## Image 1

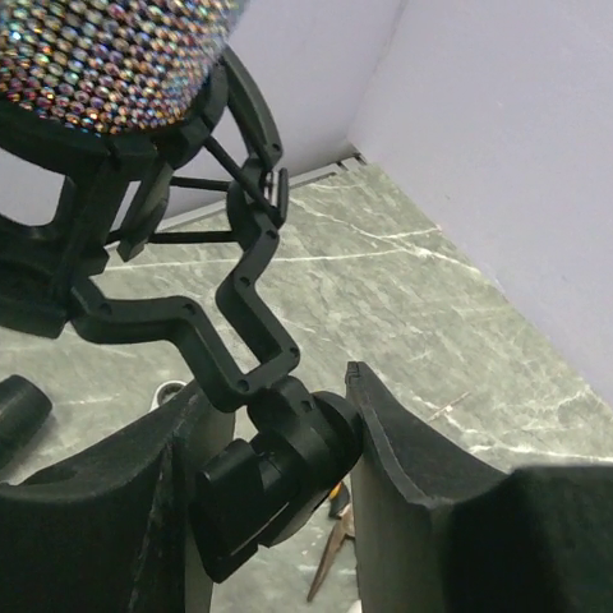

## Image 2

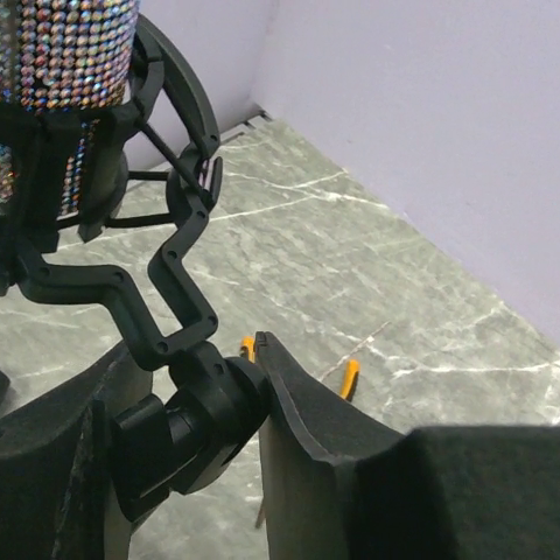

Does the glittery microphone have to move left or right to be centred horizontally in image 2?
Right.

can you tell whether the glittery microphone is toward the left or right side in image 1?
Left.

